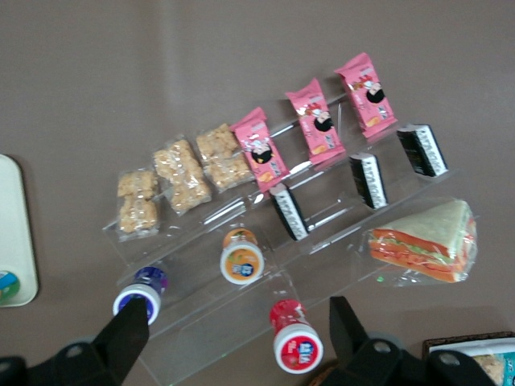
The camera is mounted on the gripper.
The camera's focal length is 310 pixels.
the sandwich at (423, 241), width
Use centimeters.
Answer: About 11.2 centimeters
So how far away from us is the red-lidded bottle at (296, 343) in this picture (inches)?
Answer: About 13.9 inches
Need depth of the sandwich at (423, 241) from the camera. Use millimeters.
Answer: About 356 millimeters
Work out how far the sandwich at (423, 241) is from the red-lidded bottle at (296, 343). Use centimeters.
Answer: About 18.8 centimeters
